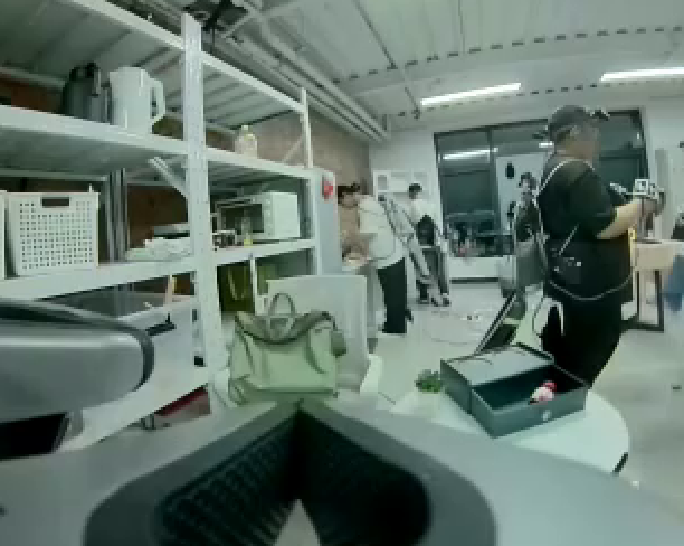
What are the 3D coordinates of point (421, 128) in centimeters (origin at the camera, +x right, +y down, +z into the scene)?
(122.3, -211.4, 472.6)

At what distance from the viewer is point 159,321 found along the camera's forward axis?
90.1 cm

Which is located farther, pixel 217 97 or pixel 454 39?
pixel 454 39

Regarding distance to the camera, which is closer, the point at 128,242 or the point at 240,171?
the point at 128,242

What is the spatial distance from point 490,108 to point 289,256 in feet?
13.39

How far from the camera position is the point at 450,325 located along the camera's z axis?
326.9cm

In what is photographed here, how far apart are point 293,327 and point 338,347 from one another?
0.20m

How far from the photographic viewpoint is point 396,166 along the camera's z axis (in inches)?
192.62

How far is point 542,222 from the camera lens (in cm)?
137.3

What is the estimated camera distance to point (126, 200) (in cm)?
138.7

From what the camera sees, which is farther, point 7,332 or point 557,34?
point 557,34

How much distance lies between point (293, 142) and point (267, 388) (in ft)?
8.46

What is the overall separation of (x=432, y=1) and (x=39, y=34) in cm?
275.9

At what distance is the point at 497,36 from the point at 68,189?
12.507 ft

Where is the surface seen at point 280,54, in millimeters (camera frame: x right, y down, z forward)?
(-462, -1753, 2345)

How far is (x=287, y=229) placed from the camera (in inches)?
70.33

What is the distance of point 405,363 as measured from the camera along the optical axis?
2573 mm

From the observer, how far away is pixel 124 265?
0.88m

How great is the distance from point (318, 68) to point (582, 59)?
3062 mm

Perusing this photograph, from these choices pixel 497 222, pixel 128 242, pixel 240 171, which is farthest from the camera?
pixel 497 222

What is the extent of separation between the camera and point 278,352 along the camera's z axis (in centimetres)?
131.1

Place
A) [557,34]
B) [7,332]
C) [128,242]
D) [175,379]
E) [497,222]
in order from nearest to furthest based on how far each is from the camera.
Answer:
[7,332], [175,379], [128,242], [557,34], [497,222]

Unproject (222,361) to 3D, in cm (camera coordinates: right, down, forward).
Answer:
(-45.3, 35.0, 124.3)
